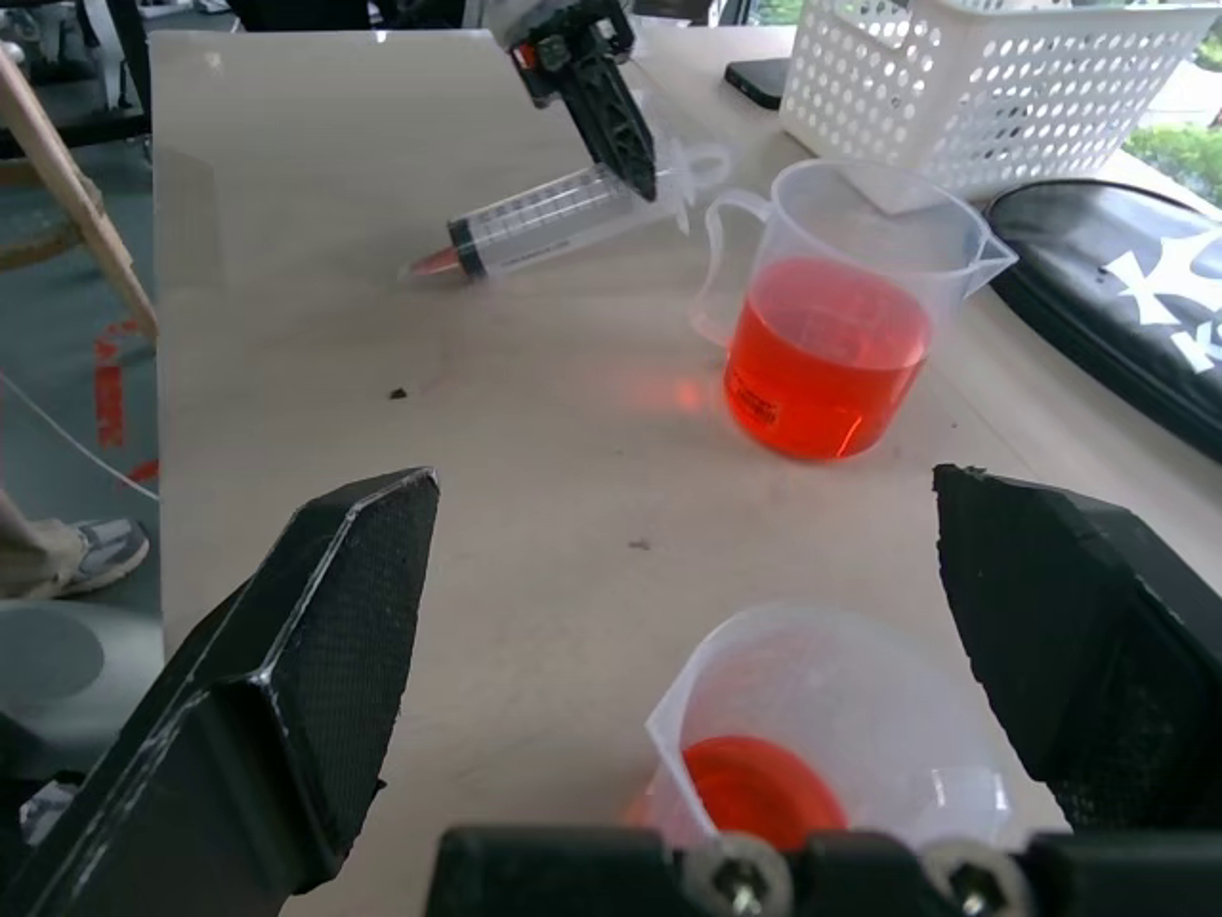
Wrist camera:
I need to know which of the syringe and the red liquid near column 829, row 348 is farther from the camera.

the syringe

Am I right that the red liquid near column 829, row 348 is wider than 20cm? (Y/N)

N

